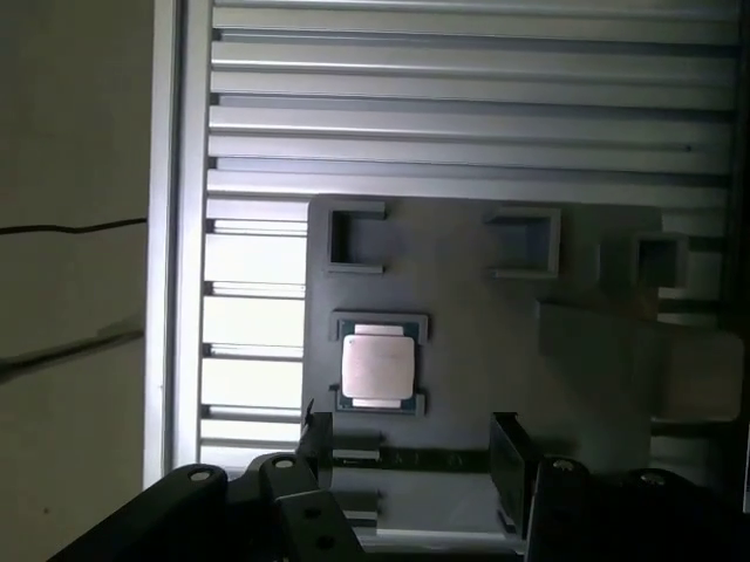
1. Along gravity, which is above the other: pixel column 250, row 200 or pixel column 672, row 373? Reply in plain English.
Of pixel column 250, row 200 and pixel column 672, row 373, pixel column 672, row 373 is higher.
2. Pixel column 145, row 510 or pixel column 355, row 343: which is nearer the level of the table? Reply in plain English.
Of pixel column 145, row 510 and pixel column 355, row 343, pixel column 355, row 343 is lower.
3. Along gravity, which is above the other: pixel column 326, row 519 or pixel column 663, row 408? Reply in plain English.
The one that's higher is pixel column 326, row 519.
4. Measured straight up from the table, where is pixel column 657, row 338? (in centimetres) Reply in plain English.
Relative to the table, the height of pixel column 657, row 338 is 13.7 cm.
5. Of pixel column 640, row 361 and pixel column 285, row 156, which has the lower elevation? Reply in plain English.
Of pixel column 640, row 361 and pixel column 285, row 156, pixel column 285, row 156 is lower.
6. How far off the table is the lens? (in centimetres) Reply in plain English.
The lens's height over the table is 28.9 cm.
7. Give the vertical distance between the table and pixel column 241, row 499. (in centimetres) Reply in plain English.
Measured up from the table, pixel column 241, row 499 is at 18.8 cm.
